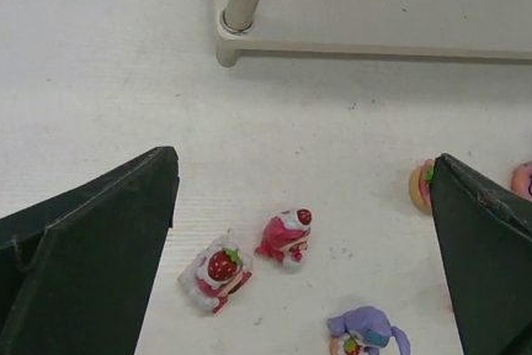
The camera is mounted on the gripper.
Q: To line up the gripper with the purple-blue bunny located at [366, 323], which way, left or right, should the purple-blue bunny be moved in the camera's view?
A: left
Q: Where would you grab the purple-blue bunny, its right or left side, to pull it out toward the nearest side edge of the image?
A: right
